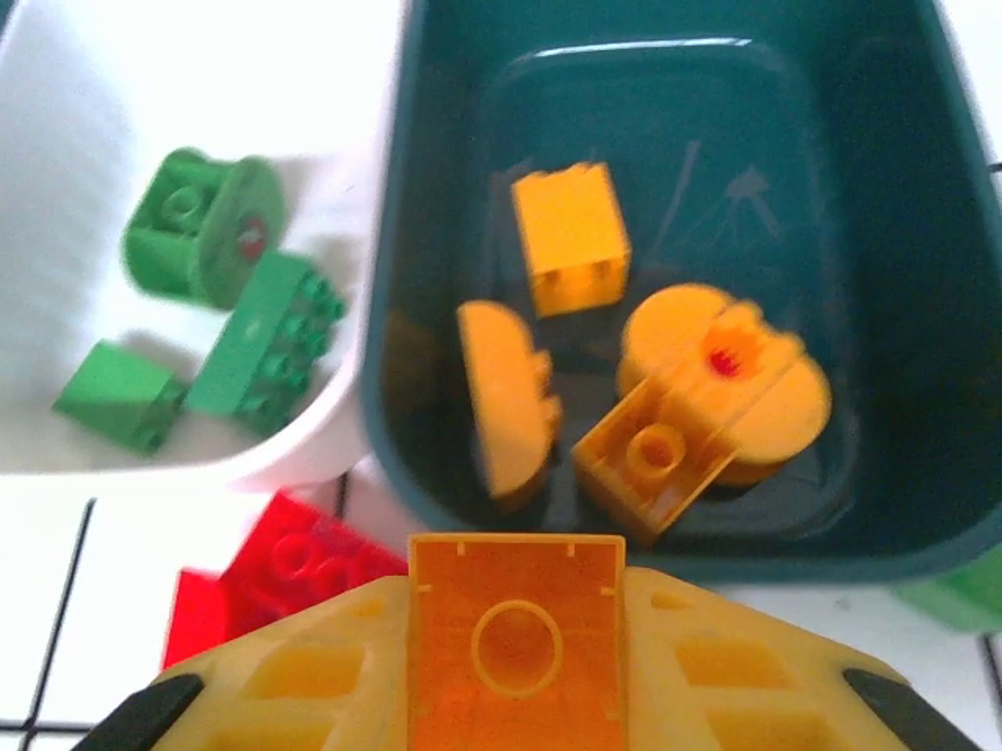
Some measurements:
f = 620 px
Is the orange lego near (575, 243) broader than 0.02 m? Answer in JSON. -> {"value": true}
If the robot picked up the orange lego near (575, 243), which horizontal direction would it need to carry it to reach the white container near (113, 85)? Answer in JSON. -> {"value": "left"}
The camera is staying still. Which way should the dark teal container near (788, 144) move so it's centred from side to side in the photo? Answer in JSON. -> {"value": "left"}
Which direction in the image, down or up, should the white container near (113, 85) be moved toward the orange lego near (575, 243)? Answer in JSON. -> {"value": "down"}
